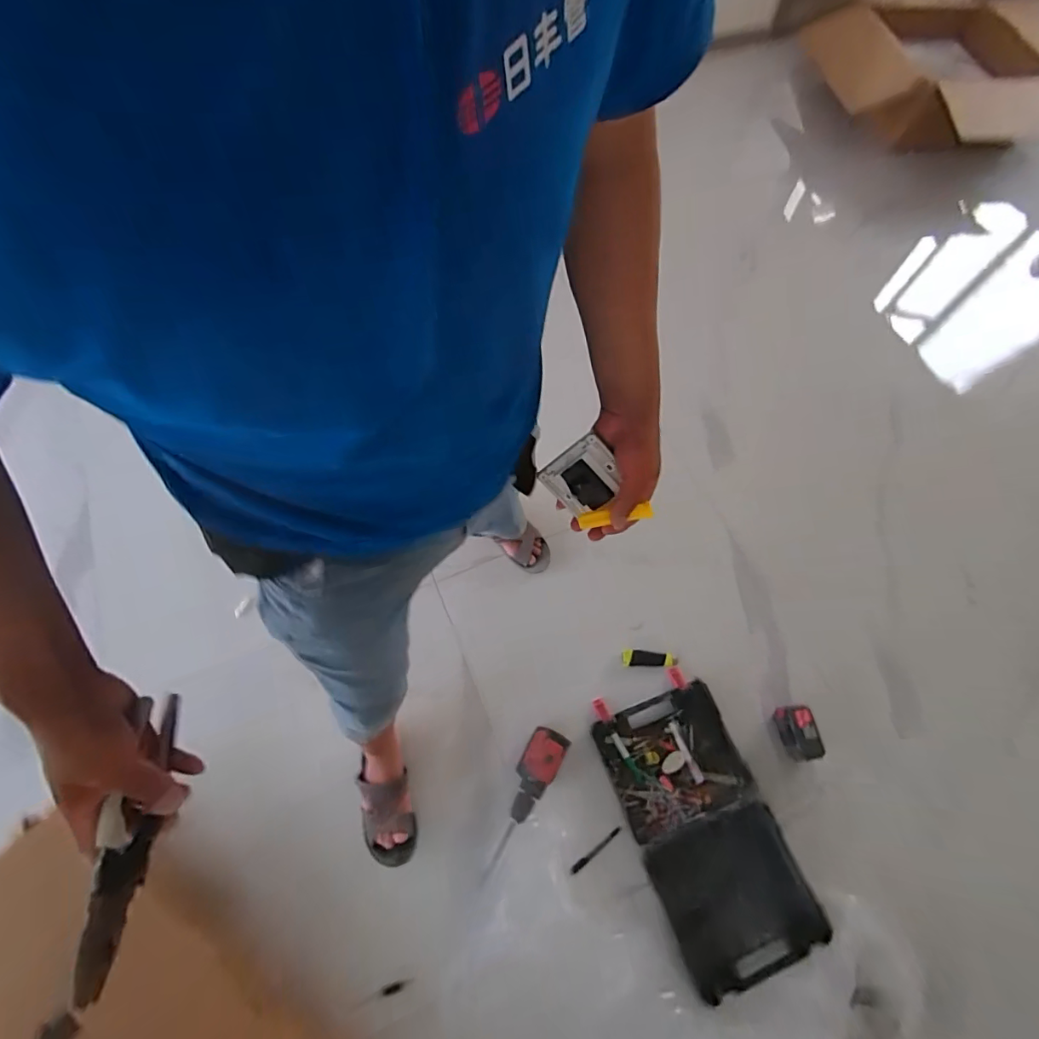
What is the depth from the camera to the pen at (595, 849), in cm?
106.7
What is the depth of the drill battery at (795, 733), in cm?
114.5
